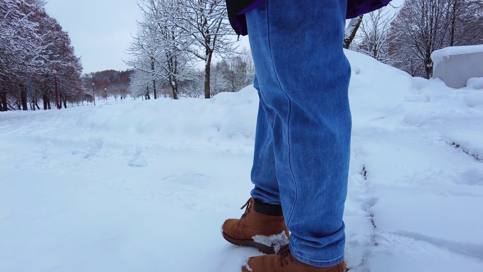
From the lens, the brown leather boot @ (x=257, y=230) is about 110 cm away.
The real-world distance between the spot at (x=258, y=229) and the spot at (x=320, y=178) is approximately 42 cm.
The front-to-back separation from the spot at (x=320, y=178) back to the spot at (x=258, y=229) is 30 cm.
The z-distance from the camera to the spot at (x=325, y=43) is 77 cm.
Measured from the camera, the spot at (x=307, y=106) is 79 cm away.
